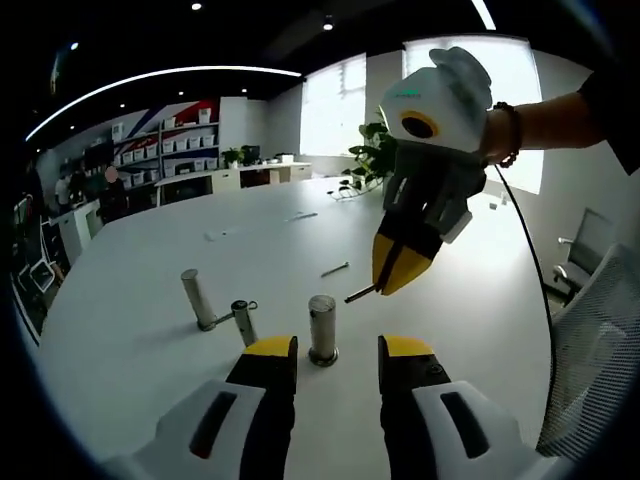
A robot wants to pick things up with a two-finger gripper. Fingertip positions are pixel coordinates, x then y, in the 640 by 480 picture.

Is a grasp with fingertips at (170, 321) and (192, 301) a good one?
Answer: No

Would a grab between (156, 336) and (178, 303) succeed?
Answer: No

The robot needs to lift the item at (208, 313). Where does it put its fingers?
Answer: [[180, 306], [215, 293]]

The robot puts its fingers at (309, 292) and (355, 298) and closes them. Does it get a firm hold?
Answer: No

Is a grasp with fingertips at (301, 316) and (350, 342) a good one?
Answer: Yes

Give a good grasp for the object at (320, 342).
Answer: [[294, 326], [350, 332]]

